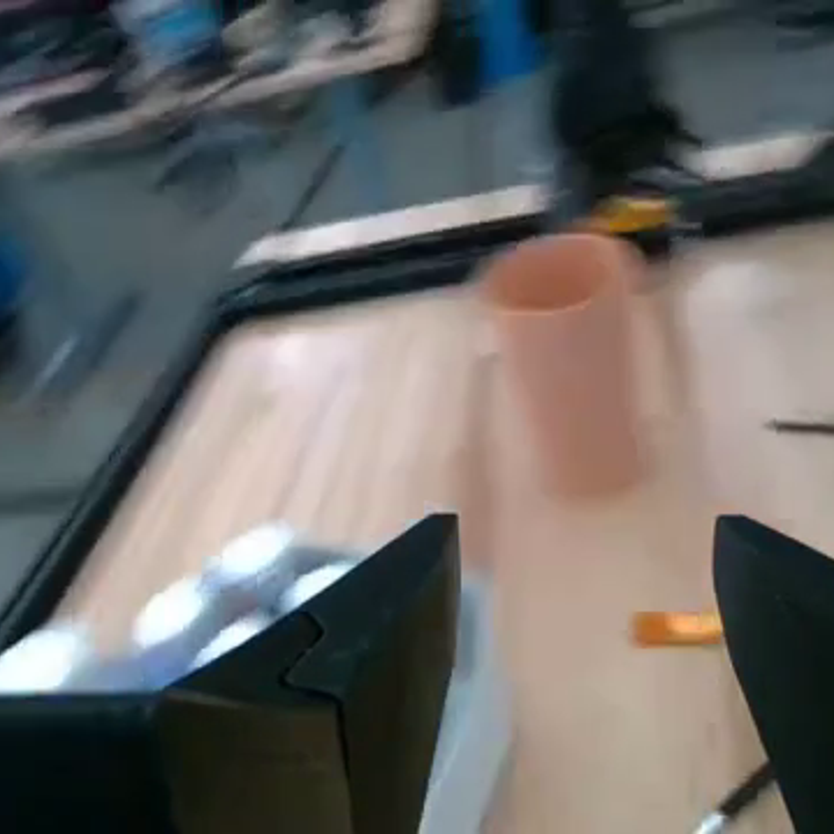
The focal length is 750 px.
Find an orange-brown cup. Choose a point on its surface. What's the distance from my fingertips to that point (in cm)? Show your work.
Where the fingertips would meet: at (592, 555), depth ≈ 11.0 cm
Orange-brown cup: at (559, 281), depth ≈ 39.4 cm
Ahead = object depth - fingertip depth = 39.4 - 11.0 = 28.4 cm
Right of the fingertips ≈ 0.9 cm
Down from the fingertips ≈ -9.4 cm
Total distance = √(ahead² + right² + down²) = √(28.4² + 0.9² + (-9.4)²) = 29.9 cm
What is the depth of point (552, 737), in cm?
32.2
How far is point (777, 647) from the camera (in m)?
0.09
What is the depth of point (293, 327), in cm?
66.0
